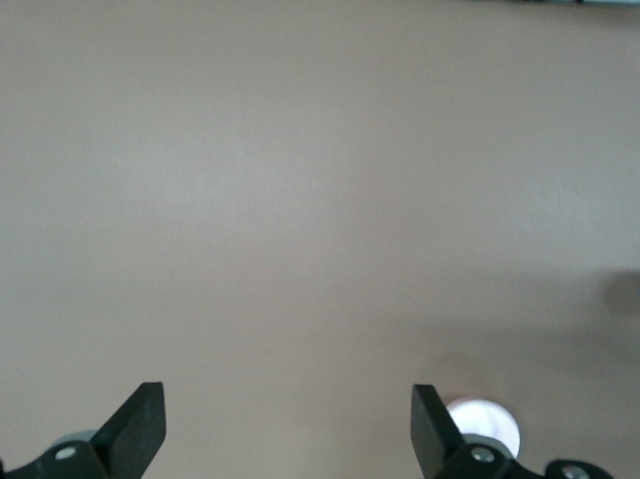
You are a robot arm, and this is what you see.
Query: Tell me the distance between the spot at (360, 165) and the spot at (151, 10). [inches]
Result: Just about 16.2 inches.
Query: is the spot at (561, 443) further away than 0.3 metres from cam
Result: Yes.
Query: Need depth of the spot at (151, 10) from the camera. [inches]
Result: Roughly 26.1 inches from the viewpoint.
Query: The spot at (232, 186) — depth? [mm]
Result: The spot at (232, 186) sits about 662 millimetres away.
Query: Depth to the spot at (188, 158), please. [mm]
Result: I'd say 666 millimetres.
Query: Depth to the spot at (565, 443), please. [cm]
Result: Estimated at 63.5 centimetres.
